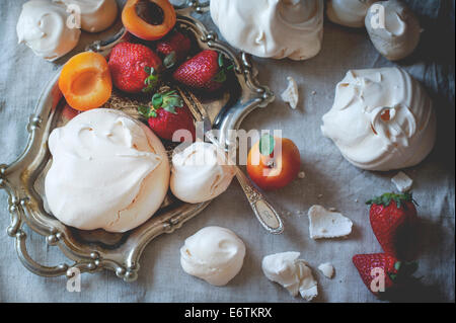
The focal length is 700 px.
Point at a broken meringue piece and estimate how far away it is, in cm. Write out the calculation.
Location: (291, 273)
Opposite edges: (266, 256), (317, 294)
Size in pixels = sqrt((317 - 266)**2 + (294 - 256)**2) = 64 px
Physical size ~ 4.8 cm
Depth = focal length * physical size / size in pixels = 700 * 4.8 / 64 = 52.5 cm
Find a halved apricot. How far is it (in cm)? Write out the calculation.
Location: (86, 81)
Opposite edges: (82, 110), (89, 52)
Size in pixels = sqrt((89 - 82)**2 + (110 - 52)**2) = 58 px
Physical size ~ 4.4 cm
Depth = focal length * physical size / size in pixels = 700 * 4.4 / 58 = 53.1 cm
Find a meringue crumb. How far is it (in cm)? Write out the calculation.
Location: (327, 224)
Opposite edges: (309, 219), (351, 229)
Size in pixels = sqrt((351 - 309)**2 + (229 - 219)**2) = 43 px
Physical size ~ 3.3 cm
Depth = focal length * physical size / size in pixels = 700 * 3.3 / 43 = 53.7 cm
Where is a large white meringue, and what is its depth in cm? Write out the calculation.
Location: (105, 172)
Opposite edges: (48, 172), (168, 172)
Size in pixels = 168 - 48 = 120 px
Physical size ~ 8.6 cm
Depth = focal length * physical size / size in pixels = 700 * 8.6 / 120 = 50.2 cm
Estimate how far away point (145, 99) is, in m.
0.547
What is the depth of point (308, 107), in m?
0.557
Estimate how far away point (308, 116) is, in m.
0.557
